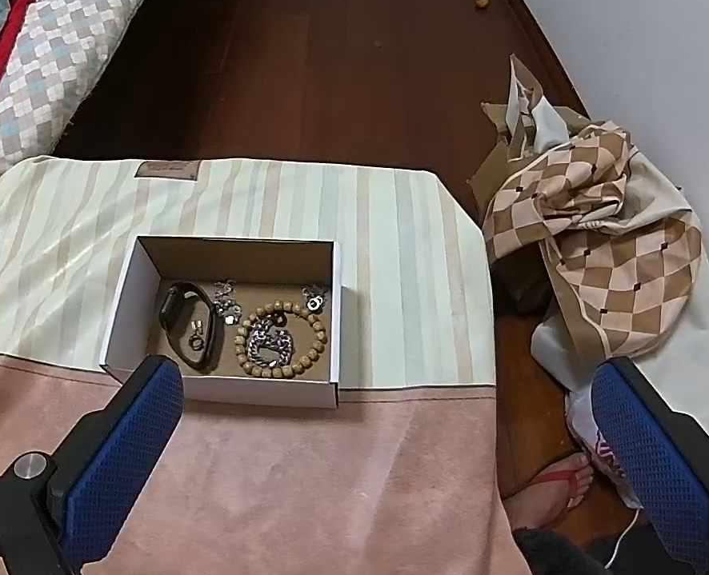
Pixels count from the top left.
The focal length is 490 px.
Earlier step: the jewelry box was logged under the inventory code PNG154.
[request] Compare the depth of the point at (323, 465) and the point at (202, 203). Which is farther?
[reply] The point at (202, 203).
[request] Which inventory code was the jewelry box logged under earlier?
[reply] PNG154
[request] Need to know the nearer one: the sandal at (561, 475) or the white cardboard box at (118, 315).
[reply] The white cardboard box.
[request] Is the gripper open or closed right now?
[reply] It's open.
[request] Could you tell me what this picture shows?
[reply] A gripper with blue pads is held over a fabric-covered surface where an open box holds a beaded bracelet, a black wristband and some silvery jewelry, with a dark wooden floor and a heap of checkered fabric nearby.
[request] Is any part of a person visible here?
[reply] Yes, a foot can be seen near the bottom right.
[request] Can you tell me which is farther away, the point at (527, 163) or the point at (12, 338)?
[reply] The point at (527, 163).
